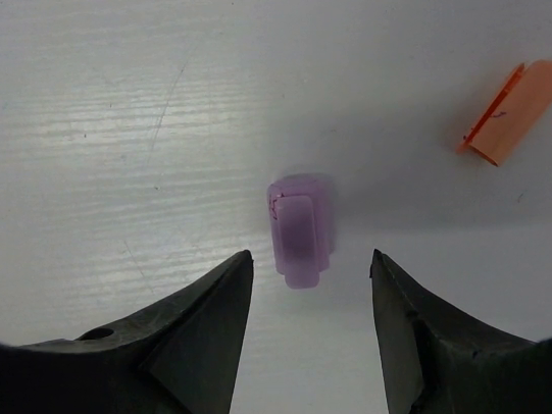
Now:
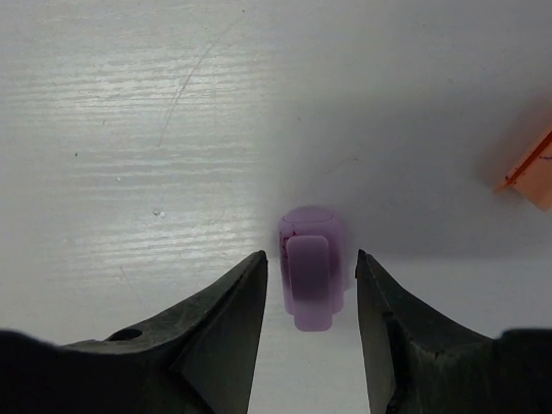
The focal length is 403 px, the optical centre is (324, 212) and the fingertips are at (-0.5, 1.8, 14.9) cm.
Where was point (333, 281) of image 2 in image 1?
[318, 240]
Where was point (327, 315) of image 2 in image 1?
[314, 272]
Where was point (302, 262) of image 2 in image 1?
[290, 222]
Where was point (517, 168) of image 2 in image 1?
[473, 128]
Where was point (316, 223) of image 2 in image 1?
[301, 186]
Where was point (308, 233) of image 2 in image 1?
[294, 193]
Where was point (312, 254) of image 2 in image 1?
[299, 213]
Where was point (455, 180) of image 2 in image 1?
[422, 146]
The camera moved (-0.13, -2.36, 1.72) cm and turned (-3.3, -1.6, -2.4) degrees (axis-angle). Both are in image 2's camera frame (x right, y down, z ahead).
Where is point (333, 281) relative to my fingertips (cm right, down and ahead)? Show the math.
In image 1: (318, 240)
Lens distortion: small
Corrected for the turn = (318, 240) rotated by (3.3, 1.6, 2.4) degrees = (329, 217)
Disparity in y = 217 - 281 = -64 px
Pixels from centre = 217 - 212 = 5 px
Depth = (focal length · move down - pixels from centre · move ahead) / disparity = (403 · (-2.36) - 5 · 1.72) / (-64) = (-951.08 - 8.6) / (-64) = -959.68 / (-64) = 15.0 cm
Right of the camera = (x - centre x) · depth / focal length = (333 - 324) · 15.0 / 403 = 0.3 cm
Down from the camera = (y - centre y) · depth / focal length = (281 - 212) · 15.0 / 403 = 2.6 cm
From the fingertips = (right, down, depth) - fingertips = (0.3, 2.6, 15.0) - (-0.5, 1.8, 14.9) = (0.8, 0.8, 0.1) cm
Would closing now pinch that exact spot? yes
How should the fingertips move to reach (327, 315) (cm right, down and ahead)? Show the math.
In image 1: (314, 272)
Lens distortion: small
Corrected for the turn = (314, 272) rotated by (3.3, 1.6, 2.4) degrees = (323, 248)
Disparity in y = 248 - 315 = -67 px
Pixels from centre = 248 - 212 = 36 px
Depth = (focal length · move down - pixels from centre · move ahead) / disparity = (403 · (-2.36) - 36 · 1.72) / (-67) = (-951.08 - 61.92) / (-67) = -1013 / (-67) = 15.1 cm
Right of the camera = (x - centre x) · depth / focal length = (327 - 324) · 15.1 / 403 = 0.1 cm
Down from the camera = (y - centre y) · depth / focal length = (315 - 212) · 15.1 / 403 = 3.9 cm
From the fingertips = (right, down, depth) - fingertips = (0.1, 3.9, 15.1) - (-0.5, 1.8, 14.9) = (0.6, 2.1, 0.2) cm
Would closing now pinch that exact spot? maybe
